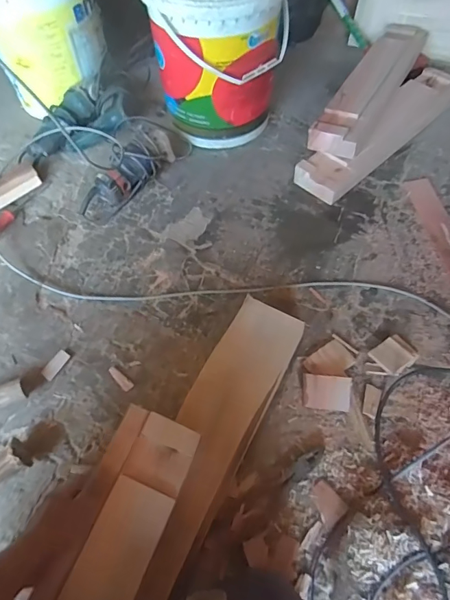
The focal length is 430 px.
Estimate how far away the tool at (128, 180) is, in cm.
100.0
